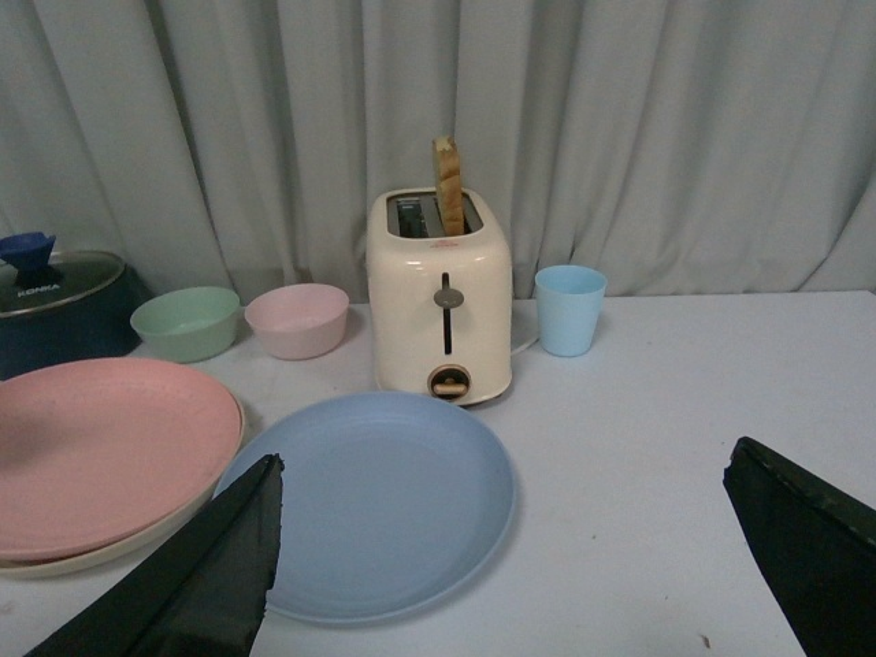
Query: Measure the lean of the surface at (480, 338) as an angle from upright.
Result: Around 2°
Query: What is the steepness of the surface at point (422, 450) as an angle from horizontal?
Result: Around 3°
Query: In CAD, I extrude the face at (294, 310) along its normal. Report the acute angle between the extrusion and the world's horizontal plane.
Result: Around 34°
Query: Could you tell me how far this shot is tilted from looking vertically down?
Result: Around 59°
